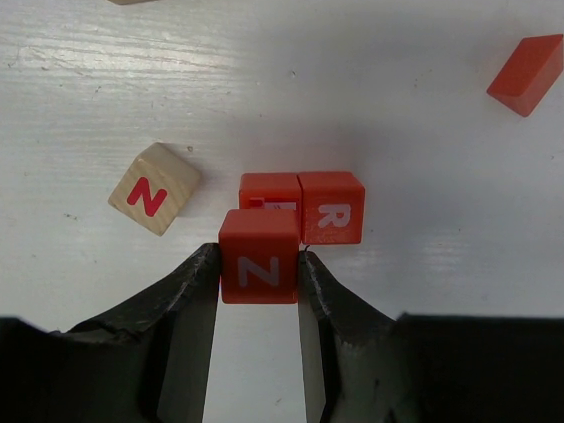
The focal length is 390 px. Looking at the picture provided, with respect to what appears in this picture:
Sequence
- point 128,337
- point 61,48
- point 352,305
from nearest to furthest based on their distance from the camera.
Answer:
point 128,337 → point 352,305 → point 61,48

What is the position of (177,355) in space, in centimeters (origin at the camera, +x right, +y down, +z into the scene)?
(-2.3, 3.2, 8.7)

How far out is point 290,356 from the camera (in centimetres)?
25.3

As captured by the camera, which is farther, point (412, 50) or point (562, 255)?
point (562, 255)

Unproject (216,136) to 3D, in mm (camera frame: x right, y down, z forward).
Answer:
(-34, -39, 202)

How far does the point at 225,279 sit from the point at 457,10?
16.6 cm

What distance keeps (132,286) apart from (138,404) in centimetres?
17.9

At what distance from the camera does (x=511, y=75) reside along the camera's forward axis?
19.0 centimetres

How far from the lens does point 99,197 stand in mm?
210

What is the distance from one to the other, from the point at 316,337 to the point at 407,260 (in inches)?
6.54

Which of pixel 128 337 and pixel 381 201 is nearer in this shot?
pixel 128 337

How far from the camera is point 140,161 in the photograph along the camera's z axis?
6.91 inches

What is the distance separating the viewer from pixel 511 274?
242 mm

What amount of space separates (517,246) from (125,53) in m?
0.24

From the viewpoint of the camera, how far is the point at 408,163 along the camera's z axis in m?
0.21

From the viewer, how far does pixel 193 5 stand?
18.1 cm

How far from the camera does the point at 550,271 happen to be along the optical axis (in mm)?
242

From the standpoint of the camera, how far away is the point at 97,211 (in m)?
0.21

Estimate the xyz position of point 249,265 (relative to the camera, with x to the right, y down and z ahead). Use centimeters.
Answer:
(-1.2, 2.0, 14.5)

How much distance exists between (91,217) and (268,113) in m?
0.11

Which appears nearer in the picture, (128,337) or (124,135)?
(128,337)

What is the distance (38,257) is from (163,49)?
13.7 cm

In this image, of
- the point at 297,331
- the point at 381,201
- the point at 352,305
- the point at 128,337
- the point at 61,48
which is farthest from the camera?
the point at 297,331
